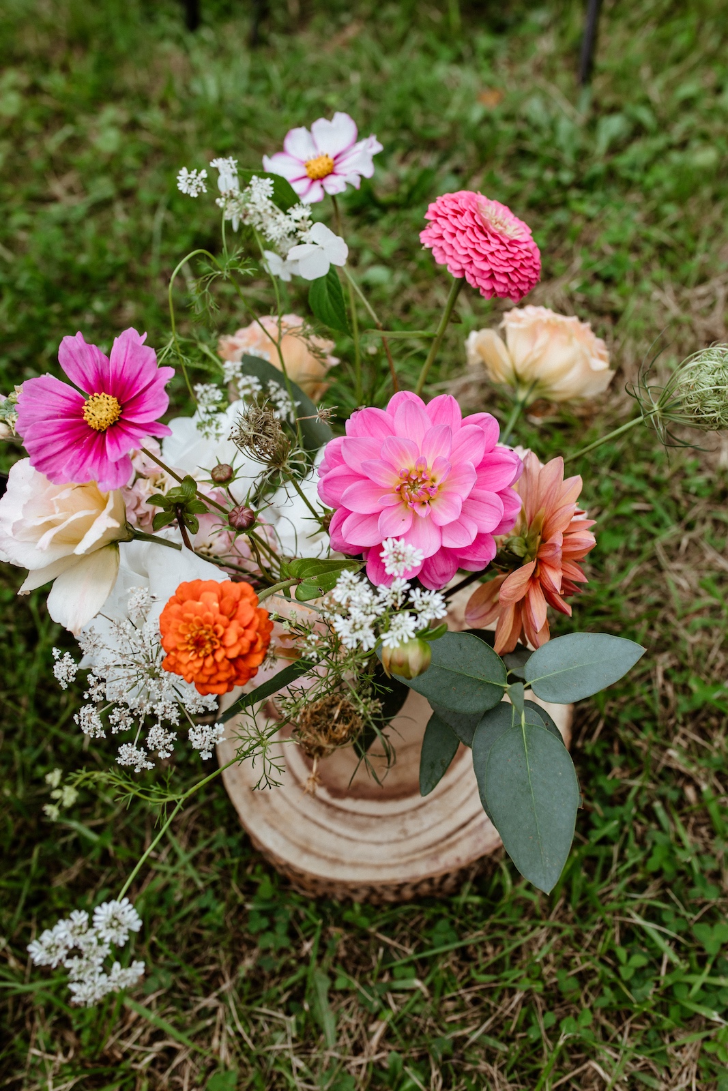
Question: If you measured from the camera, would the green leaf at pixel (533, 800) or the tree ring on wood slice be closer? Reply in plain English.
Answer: Going with the green leaf.

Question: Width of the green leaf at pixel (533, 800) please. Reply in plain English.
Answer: 0.044 m

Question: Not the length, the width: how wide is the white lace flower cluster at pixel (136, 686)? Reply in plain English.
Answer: I'd estimate 0.079 m.

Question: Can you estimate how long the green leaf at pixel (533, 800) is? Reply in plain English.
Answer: My estimate is 0.085 m.

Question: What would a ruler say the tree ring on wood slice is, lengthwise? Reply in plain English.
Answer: 0.244 m, roughly.

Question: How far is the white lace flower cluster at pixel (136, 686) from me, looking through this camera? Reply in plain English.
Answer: It's 0.601 m away.

